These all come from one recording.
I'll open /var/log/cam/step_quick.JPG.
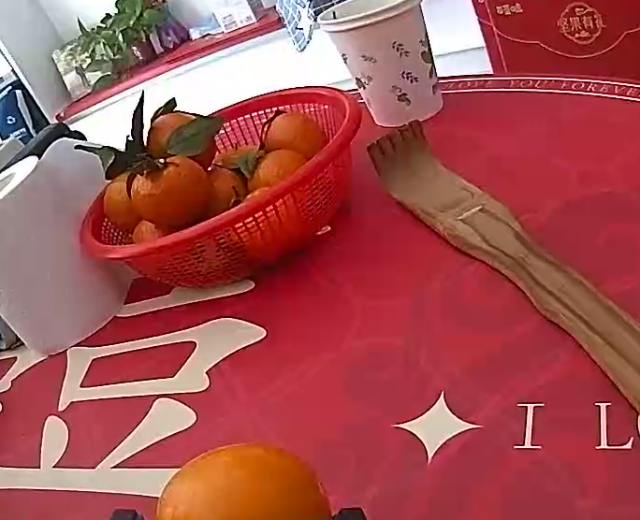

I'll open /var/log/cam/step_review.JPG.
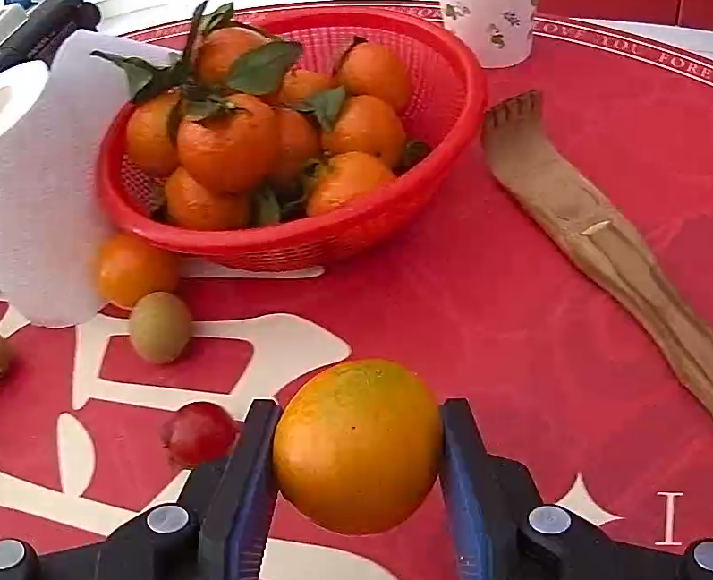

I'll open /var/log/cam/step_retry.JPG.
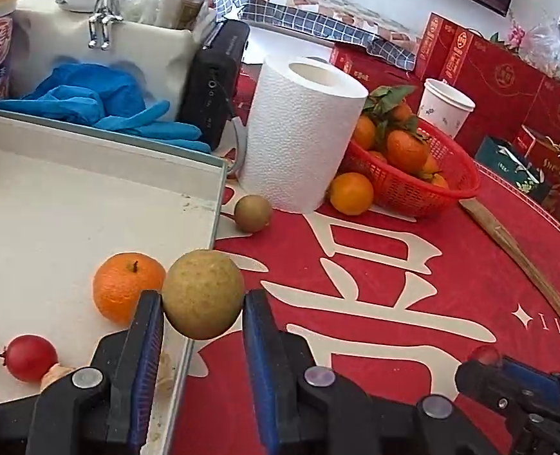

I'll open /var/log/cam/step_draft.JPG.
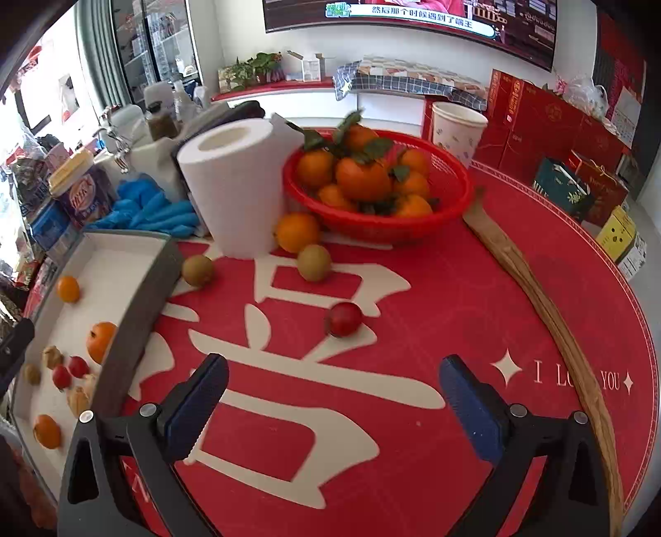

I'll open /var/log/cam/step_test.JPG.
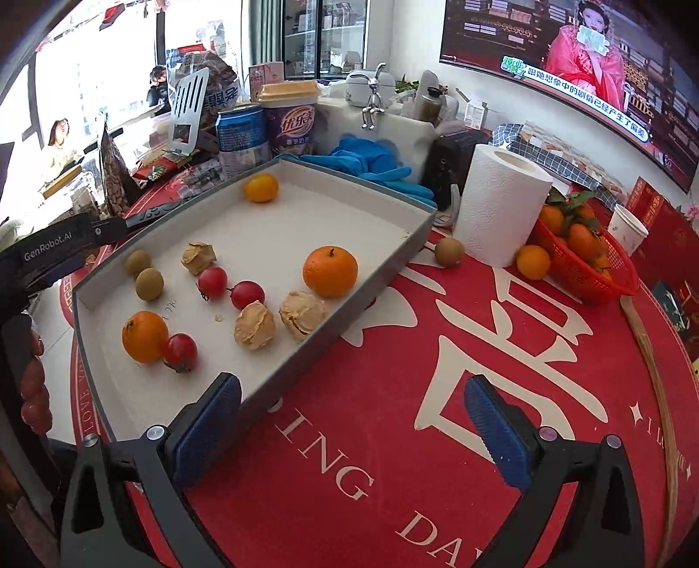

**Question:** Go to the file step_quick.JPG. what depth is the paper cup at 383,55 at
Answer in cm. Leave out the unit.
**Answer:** 35.3

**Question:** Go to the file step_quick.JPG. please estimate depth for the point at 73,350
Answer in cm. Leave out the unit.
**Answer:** 30.9

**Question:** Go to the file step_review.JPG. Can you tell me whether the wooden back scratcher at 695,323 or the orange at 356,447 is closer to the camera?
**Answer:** orange

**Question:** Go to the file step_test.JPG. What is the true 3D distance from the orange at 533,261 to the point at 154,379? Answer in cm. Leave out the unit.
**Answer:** 32.2

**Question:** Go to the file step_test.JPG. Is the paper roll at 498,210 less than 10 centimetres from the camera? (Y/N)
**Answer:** N.

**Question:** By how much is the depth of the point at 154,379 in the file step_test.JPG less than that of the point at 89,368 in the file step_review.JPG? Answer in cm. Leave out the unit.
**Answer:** 7.6

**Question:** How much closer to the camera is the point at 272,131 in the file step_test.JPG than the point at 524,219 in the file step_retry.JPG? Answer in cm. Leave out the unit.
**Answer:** 16.7

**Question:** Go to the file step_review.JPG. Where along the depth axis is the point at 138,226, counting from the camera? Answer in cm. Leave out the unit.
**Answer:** 18.8

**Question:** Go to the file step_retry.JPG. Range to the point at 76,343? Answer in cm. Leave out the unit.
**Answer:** 16.6

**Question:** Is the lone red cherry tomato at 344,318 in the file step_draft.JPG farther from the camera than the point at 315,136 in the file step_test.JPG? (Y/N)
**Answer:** N.

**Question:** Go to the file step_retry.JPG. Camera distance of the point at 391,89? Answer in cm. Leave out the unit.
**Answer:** 33.5

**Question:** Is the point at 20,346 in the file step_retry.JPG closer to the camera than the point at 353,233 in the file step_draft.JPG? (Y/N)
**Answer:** Y.

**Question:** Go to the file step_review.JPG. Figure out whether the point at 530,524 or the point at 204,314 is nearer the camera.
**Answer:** point at 530,524

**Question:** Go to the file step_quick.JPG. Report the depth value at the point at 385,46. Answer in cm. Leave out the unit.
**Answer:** 34.9

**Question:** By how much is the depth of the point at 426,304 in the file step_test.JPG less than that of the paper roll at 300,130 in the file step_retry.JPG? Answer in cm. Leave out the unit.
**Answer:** 5.8

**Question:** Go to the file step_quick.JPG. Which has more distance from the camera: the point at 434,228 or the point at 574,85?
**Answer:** point at 574,85

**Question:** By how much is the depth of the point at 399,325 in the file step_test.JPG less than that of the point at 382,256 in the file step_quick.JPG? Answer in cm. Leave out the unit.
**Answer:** 8.8

